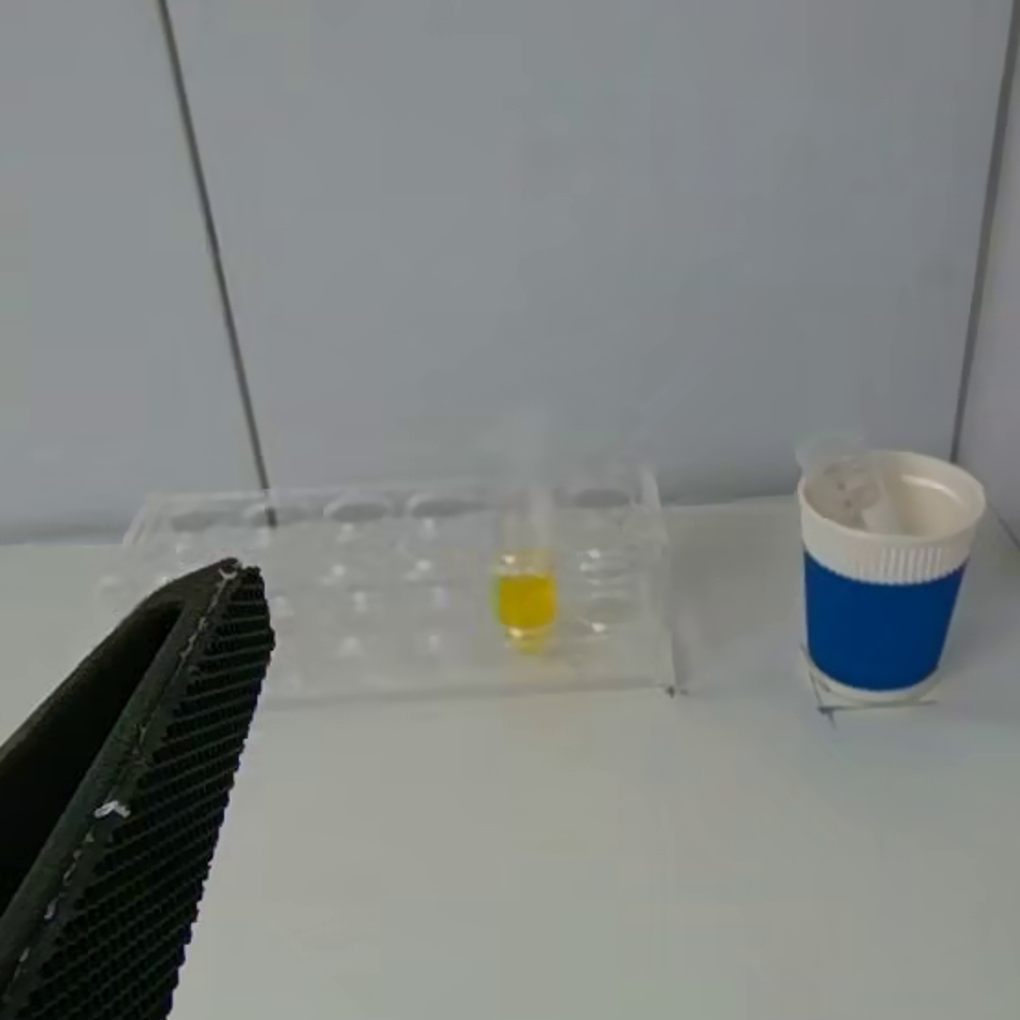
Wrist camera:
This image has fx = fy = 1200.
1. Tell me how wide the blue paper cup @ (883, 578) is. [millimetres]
63 mm
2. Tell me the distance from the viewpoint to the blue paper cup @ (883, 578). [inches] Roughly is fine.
19 in
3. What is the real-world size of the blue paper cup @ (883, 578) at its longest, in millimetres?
108 mm
